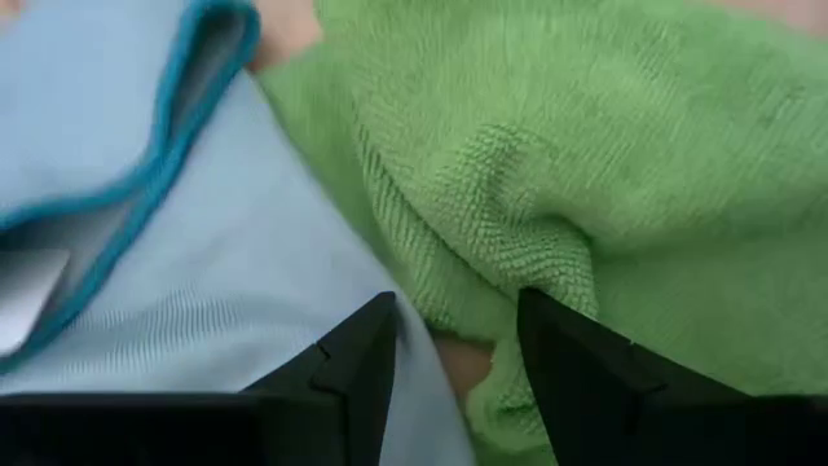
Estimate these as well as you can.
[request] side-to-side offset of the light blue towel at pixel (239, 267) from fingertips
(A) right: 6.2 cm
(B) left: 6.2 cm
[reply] B
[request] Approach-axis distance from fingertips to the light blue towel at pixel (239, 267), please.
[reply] 1.5 cm
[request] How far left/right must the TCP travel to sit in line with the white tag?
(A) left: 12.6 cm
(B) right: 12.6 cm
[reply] A
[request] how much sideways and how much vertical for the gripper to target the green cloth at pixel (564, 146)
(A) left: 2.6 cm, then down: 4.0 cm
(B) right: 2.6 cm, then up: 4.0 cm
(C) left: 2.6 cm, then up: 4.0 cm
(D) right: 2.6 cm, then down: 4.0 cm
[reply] B
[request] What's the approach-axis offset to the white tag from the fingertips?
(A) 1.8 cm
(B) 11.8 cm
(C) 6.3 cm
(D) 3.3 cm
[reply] A
